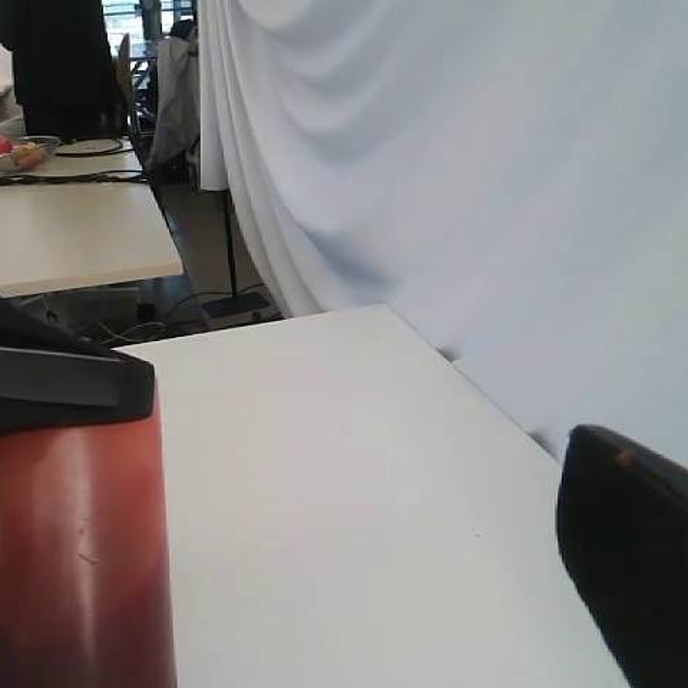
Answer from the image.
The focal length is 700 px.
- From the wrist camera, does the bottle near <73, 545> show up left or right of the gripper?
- left
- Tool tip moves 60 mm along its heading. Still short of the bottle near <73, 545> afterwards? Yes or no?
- yes
